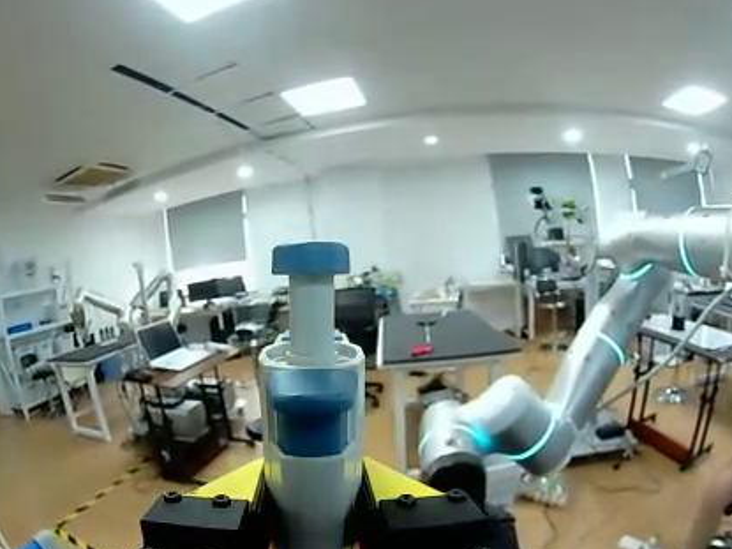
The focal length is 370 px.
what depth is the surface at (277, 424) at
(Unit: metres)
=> 0.078 m.
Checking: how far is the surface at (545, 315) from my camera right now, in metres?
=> Around 4.464 m.
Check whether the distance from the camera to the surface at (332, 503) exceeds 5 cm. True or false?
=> true
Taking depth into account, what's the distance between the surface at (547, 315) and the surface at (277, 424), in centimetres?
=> It comes to 501.3 cm.
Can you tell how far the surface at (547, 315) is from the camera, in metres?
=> Close to 4.460 m.
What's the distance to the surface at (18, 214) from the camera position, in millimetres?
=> I'd estimate 3122 mm.
